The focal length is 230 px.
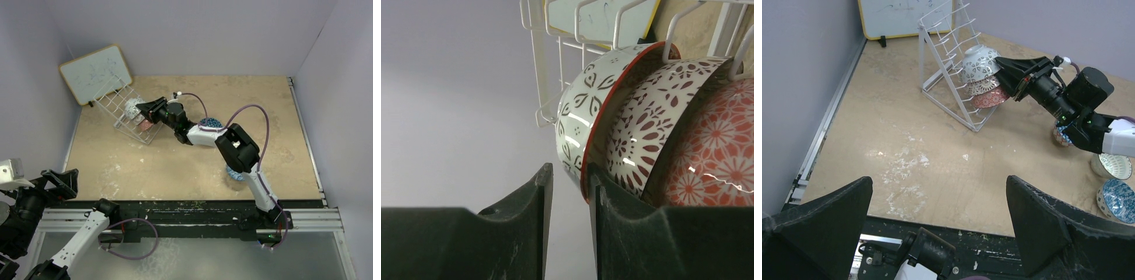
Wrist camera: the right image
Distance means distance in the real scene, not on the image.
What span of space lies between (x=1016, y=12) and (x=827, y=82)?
2.156 ft

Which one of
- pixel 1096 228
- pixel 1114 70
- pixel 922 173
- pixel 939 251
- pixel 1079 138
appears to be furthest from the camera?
pixel 1114 70

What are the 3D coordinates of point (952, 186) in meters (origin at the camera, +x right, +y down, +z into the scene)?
(0.002, 0.108, 0.551)

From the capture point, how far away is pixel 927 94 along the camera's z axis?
0.64 meters

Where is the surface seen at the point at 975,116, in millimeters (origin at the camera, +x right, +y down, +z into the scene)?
(70, -72, 660)

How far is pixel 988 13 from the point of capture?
79.8cm

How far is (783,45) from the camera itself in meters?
0.38

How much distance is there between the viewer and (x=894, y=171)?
0.53m

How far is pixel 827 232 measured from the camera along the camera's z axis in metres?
0.10

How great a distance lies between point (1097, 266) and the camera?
5.7 centimetres

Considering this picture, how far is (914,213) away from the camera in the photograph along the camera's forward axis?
19.68 inches

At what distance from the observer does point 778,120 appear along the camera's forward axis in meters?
0.40

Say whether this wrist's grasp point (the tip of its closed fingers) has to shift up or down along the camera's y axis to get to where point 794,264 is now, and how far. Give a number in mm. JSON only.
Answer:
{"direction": "down", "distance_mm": 17}

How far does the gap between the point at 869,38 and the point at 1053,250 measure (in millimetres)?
725

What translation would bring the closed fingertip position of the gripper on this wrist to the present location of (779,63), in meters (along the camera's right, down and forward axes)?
(-0.278, -0.156, 0.226)

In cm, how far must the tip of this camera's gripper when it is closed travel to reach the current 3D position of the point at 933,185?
40.1

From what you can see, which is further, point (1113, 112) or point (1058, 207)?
point (1113, 112)

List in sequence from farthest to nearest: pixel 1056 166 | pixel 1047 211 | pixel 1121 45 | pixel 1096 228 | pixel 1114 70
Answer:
pixel 1114 70 → pixel 1121 45 → pixel 1056 166 → pixel 1047 211 → pixel 1096 228

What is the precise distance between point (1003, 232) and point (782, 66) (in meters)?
0.56

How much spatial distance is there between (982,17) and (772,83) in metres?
0.70

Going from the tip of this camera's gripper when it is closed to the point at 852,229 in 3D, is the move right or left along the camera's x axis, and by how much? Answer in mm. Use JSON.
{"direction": "left", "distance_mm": 44}

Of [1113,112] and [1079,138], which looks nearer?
[1079,138]

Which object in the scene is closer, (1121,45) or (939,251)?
(939,251)

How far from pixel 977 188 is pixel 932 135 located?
0.18m

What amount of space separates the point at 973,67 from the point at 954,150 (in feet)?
0.69

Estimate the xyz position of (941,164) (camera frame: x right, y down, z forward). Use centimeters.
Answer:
(-2.4, 5.6, 56.9)

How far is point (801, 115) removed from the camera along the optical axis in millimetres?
474
